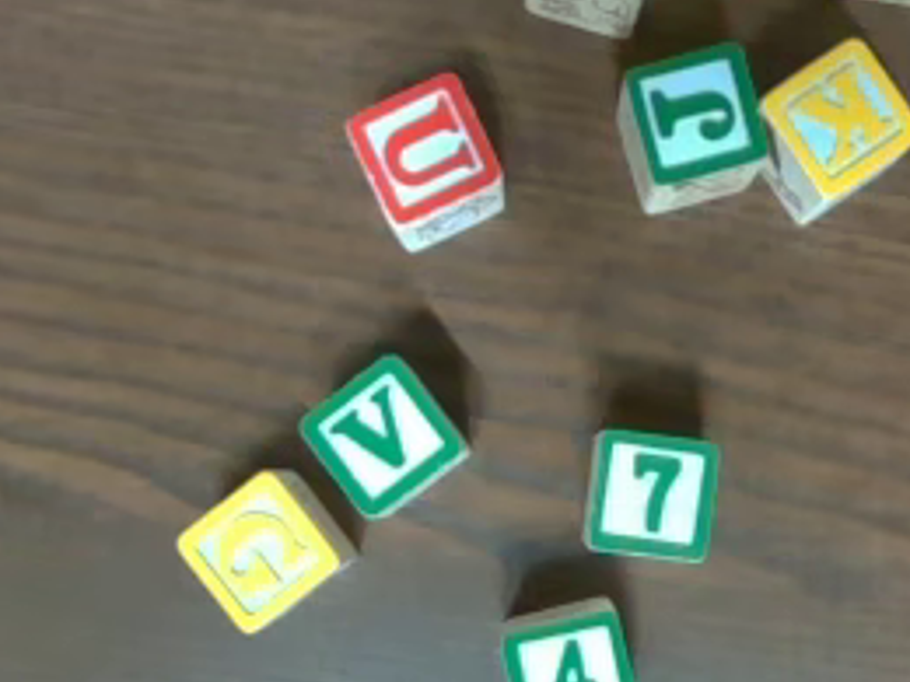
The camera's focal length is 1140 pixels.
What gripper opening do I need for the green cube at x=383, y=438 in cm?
about 3.1 centimetres
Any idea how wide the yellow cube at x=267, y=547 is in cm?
about 3.4 centimetres
